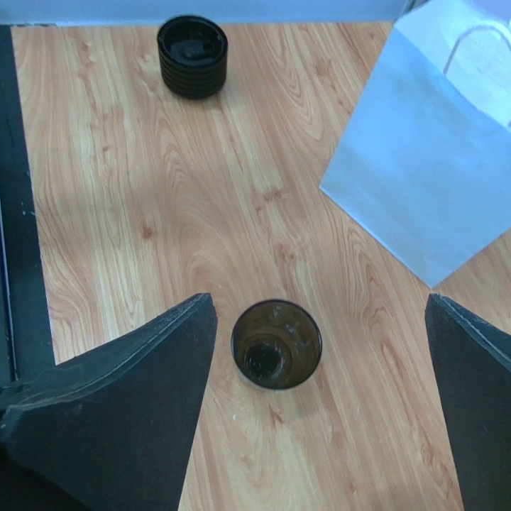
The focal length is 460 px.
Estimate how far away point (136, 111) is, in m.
0.617
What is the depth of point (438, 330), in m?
0.137
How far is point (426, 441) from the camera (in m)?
0.534
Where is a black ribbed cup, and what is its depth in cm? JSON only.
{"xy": [191, 40], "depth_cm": 62.1}
